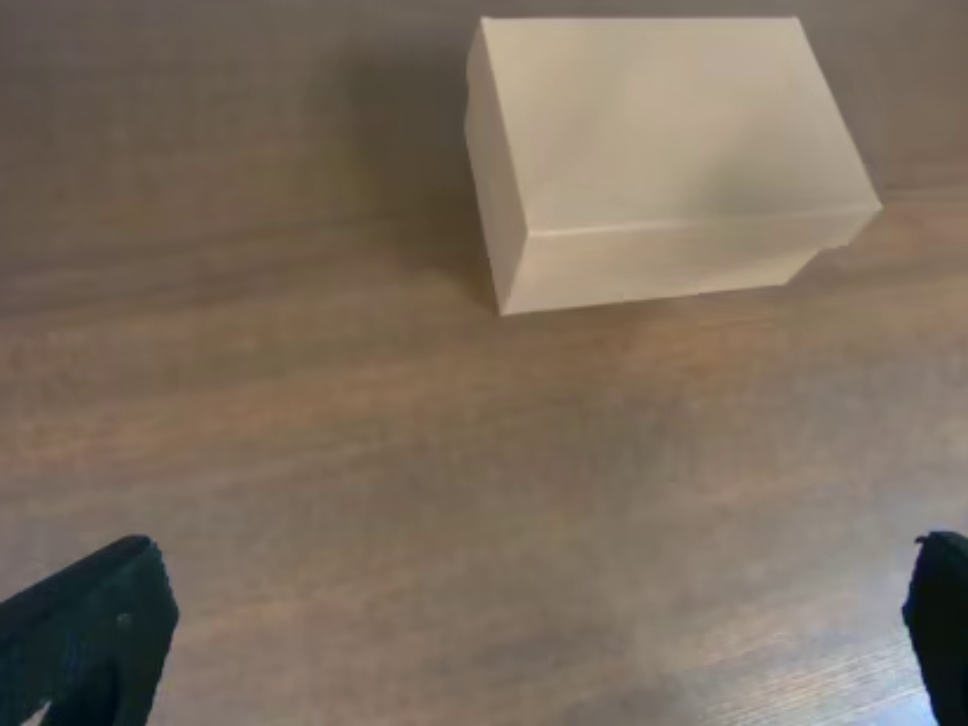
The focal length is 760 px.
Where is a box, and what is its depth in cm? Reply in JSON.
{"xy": [666, 162], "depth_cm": 38.8}
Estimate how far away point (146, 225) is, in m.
0.426
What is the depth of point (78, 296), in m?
0.403
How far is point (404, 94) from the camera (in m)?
0.499
